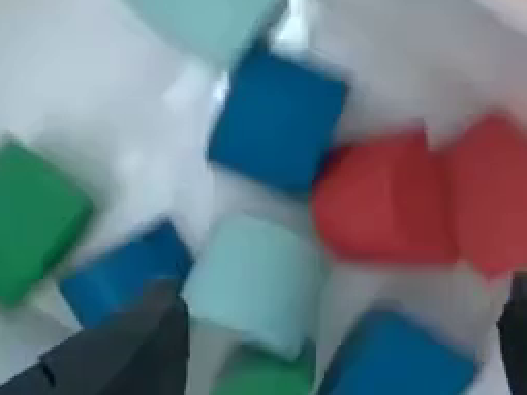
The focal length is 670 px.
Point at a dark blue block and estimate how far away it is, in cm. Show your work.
Pixel: (102, 288)
Opposite edges: (72, 308), (183, 243)
Size in the image = √((183 − 72)² + (308 − 243)²) = 129 px
Actual size ≈ 3.6 cm
Depth = focal length × actual size ÷ size in the image = 670 × 3.6 ÷ 129 = 18.7 cm
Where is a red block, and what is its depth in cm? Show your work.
Pixel: (379, 195)
Opposite edges: (315, 214), (445, 194)
Size in the image = √((445 − 315)² + (214 − 194)²) = 132 px
Actual size ≈ 3.4 cm
Depth = focal length × actual size ÷ size in the image = 670 × 3.4 ÷ 132 = 17.3 cm
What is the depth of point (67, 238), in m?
0.190
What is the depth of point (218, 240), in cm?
18.2
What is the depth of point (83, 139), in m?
0.202
